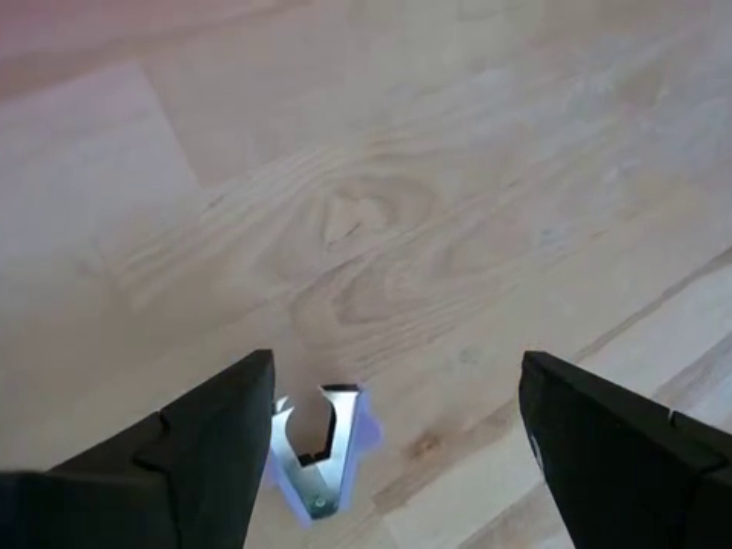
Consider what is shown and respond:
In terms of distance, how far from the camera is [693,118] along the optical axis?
0.883 feet

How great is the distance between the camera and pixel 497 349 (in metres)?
0.23

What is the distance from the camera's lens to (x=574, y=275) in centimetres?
24.3

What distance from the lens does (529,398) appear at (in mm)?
101

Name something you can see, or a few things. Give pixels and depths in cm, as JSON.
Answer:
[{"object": "silver-blue staple remover", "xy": [321, 482], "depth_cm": 18.3}]

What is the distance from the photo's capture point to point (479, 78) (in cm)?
21.4

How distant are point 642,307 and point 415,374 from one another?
0.14 metres

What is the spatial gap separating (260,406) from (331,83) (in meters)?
0.14

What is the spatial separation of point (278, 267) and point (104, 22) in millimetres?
99

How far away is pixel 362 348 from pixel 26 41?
0.506 ft

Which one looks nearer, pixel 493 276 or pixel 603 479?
pixel 603 479

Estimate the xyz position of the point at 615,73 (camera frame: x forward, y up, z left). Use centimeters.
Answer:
(24.5, 9.8, -12.2)

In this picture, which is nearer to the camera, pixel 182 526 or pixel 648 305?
pixel 182 526

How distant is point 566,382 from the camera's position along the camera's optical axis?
0.09 m

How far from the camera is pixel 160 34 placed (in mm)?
163

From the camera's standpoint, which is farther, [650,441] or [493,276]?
[493,276]

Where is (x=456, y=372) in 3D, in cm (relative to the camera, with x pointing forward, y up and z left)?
(22.0, -4.4, -4.0)

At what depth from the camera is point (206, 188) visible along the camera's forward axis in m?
0.17
